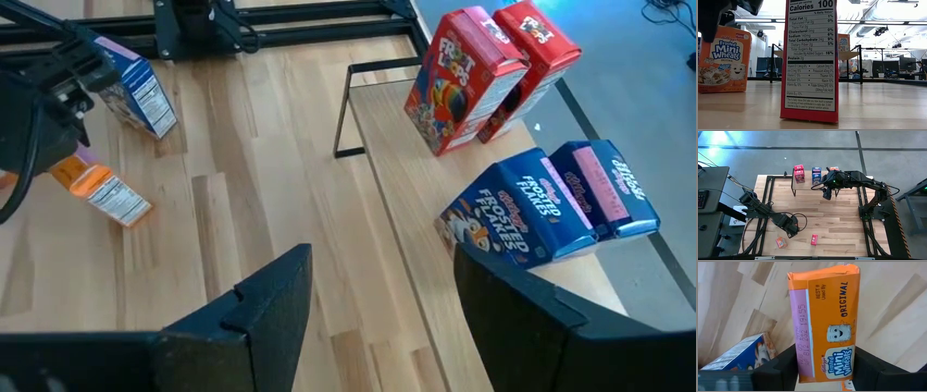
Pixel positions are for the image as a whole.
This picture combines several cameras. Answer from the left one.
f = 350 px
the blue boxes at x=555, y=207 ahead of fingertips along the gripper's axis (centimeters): 11
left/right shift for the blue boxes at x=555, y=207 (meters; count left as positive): -0.12
